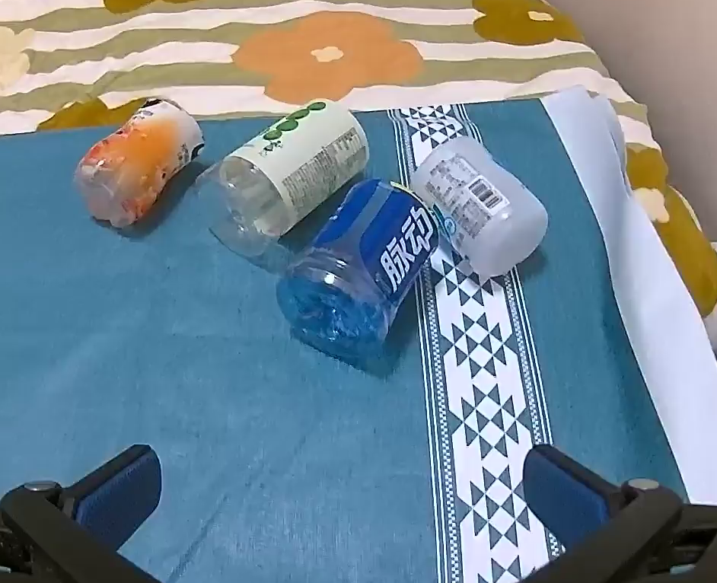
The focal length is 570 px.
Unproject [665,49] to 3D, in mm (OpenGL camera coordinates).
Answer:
(562, 446, -861)

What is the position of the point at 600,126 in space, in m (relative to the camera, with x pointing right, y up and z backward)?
(0.199, 0.136, -0.422)

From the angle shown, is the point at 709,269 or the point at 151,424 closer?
the point at 151,424

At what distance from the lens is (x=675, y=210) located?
574 mm

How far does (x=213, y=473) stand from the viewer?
28.0cm

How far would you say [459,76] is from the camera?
80.9 cm

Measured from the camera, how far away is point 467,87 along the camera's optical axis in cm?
79.0

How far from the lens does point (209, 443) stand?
11.39 inches

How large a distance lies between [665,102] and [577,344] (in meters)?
0.80

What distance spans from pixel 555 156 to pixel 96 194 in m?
0.35

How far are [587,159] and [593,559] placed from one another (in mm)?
413

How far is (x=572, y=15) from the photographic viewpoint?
116.3 centimetres

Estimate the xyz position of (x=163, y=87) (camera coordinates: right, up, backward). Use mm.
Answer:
(-294, 315, -792)

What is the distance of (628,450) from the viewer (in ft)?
0.94

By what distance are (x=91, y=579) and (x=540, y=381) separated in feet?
0.97

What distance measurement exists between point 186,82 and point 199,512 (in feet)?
2.32

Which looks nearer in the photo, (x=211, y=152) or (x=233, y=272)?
(x=233, y=272)

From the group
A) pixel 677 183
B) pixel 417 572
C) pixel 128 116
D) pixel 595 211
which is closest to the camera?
pixel 417 572

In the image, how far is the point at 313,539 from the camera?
26.1cm

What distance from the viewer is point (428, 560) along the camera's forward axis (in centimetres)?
25.7

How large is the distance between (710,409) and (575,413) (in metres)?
0.08

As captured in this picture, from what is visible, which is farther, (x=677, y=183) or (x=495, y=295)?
(x=677, y=183)

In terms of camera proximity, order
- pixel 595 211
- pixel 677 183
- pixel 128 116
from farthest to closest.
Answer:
pixel 677 183, pixel 128 116, pixel 595 211
